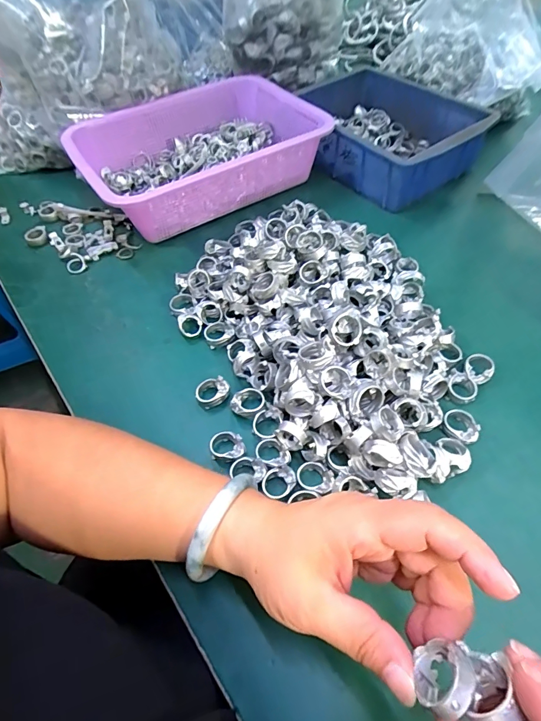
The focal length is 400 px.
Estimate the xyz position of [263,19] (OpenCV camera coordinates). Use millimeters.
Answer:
(-10, -495, 574)

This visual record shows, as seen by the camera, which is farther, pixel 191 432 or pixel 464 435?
pixel 191 432

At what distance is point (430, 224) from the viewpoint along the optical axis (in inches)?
19.41

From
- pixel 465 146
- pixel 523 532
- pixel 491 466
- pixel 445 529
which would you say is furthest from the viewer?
pixel 465 146

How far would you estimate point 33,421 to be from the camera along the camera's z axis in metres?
0.28

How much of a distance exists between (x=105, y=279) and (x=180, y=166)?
201mm

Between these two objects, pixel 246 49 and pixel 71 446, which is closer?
pixel 71 446

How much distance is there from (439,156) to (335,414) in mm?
364

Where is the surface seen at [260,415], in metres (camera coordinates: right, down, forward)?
(-0.008, 0.047, 0.337)

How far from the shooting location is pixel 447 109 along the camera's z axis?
0.55 metres

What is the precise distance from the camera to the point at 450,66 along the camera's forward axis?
56.9cm

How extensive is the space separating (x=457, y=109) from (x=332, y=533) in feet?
1.97

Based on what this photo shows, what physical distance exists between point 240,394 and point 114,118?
1.444ft

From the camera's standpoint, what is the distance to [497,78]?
53.8cm

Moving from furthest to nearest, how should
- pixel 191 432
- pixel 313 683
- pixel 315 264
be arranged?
pixel 315 264 → pixel 191 432 → pixel 313 683

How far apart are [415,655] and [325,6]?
0.77 meters

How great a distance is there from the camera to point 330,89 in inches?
24.35

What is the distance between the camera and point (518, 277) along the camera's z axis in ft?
1.43

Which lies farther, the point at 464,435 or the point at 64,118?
the point at 64,118

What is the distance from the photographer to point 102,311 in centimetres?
42.7

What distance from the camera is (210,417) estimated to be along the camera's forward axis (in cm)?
35.3

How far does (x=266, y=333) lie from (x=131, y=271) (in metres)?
0.21

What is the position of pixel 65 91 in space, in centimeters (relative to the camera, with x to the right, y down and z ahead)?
(-28.0, -36.8, 54.1)
